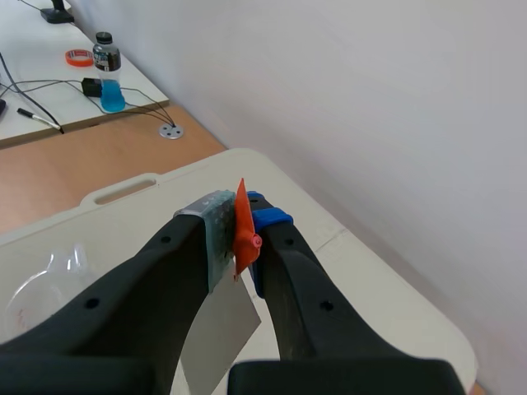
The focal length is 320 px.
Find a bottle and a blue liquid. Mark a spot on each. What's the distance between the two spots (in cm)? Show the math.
Bottle: pixel (107, 55), depth ≈ 85.5 cm
Blue liquid: pixel (112, 100), depth ≈ 96.7 cm
Offset in the image plane ≈ 9.8 cm
Depth offset = 96.7 − 85.5 = 11.2 cm
Straight-line distance = √(offset in the image plane² + depth offset²) = √(9.8² + 11.2²) = 14.9 cm
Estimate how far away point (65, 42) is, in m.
1.18
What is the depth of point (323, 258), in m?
0.52
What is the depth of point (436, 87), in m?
0.50
